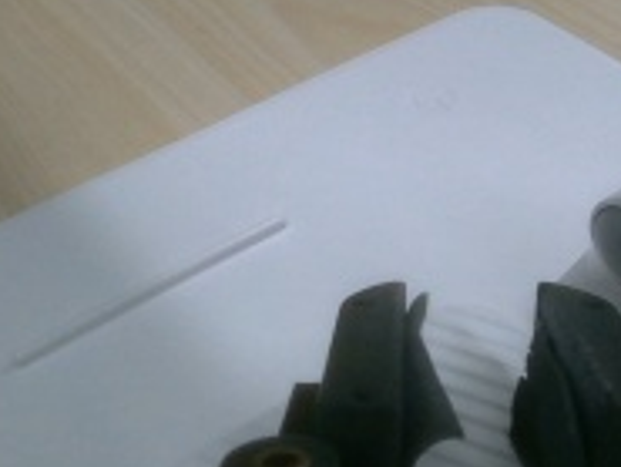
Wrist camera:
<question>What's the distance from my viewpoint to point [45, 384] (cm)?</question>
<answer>13.1</answer>
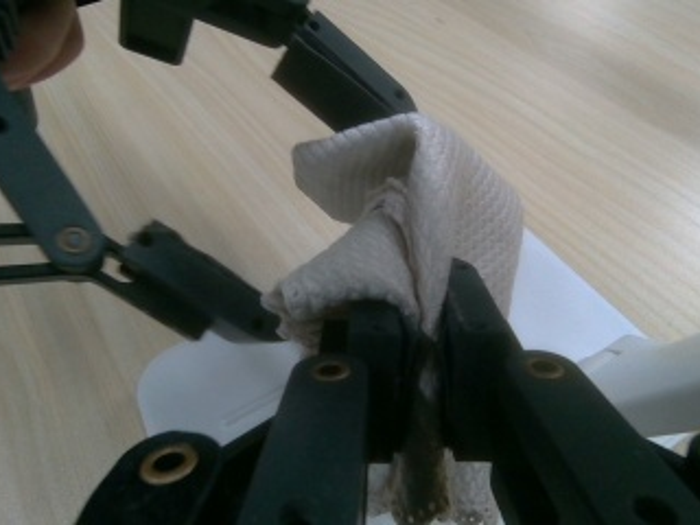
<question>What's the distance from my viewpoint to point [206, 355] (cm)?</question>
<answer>17.9</answer>
